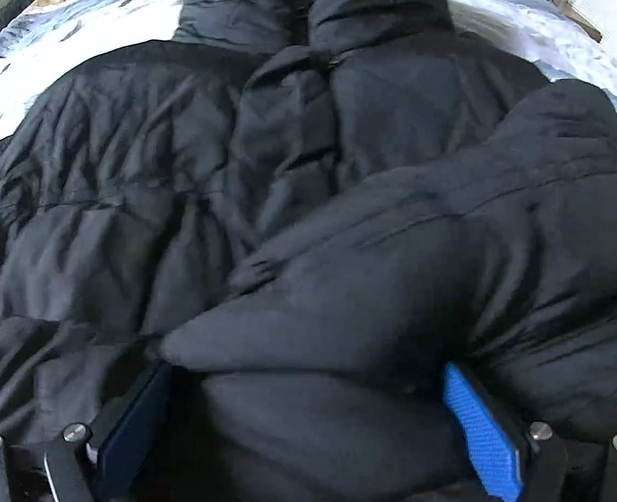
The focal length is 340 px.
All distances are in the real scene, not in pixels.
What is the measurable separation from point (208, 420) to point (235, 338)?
0.091 ft

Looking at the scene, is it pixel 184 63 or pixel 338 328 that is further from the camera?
pixel 184 63

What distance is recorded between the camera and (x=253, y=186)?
169 mm

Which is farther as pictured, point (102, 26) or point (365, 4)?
point (102, 26)

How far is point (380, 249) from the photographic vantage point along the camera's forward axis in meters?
0.094

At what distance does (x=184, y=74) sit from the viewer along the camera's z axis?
0.183m

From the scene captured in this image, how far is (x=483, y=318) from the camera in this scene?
90 millimetres

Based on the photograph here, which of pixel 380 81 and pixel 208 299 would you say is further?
pixel 380 81

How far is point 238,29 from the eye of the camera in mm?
221

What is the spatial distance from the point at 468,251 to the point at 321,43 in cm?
20.2

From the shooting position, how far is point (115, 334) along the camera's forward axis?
11.5 centimetres

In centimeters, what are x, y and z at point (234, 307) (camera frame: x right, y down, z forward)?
(-2.3, 1.7, 10.2)

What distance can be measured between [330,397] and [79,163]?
0.632 feet

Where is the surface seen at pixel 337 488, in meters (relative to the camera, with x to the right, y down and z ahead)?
(0.008, 0.063, 0.073)

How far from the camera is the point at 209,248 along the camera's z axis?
150mm

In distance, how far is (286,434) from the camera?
81 mm

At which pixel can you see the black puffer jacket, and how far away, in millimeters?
[257, 205], 165 millimeters

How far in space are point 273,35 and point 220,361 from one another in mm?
234
